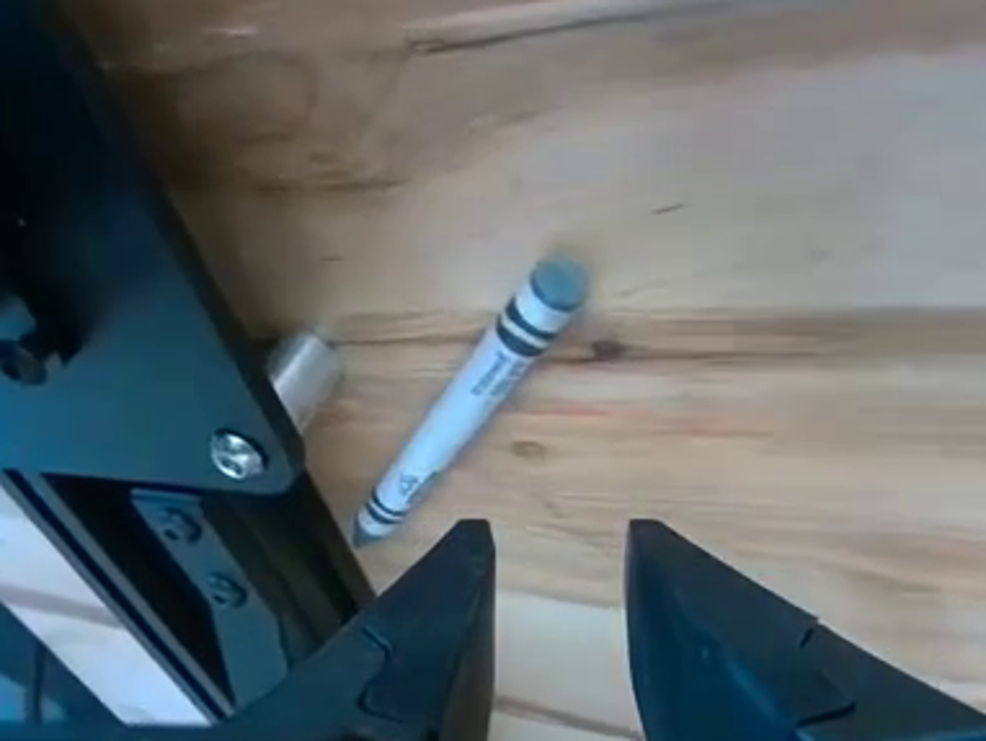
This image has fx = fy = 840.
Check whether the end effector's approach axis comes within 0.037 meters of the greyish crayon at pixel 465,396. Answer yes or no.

yes

